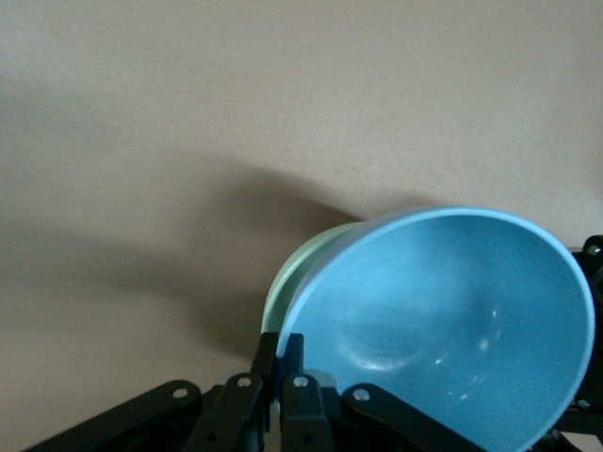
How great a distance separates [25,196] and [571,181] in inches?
15.44

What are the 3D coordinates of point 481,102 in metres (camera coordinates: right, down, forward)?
(0.129, -0.093, 0.263)

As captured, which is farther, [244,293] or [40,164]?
[244,293]

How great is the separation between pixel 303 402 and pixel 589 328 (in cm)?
13.1

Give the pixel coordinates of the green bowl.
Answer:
(297,273)

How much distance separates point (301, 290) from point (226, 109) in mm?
134

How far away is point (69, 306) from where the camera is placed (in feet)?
0.737

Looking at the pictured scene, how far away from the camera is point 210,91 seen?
21.6 cm

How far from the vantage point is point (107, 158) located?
211 mm

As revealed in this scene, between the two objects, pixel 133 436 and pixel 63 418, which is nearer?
pixel 133 436

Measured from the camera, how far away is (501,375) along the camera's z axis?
181 mm

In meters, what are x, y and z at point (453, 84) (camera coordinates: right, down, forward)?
(0.104, -0.102, 0.254)

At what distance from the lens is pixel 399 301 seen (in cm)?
19.5

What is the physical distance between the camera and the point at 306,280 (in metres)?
0.143

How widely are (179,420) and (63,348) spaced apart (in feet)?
0.559

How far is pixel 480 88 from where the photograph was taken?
26.0 centimetres

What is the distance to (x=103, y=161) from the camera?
211 millimetres

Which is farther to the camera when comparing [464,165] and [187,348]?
[464,165]
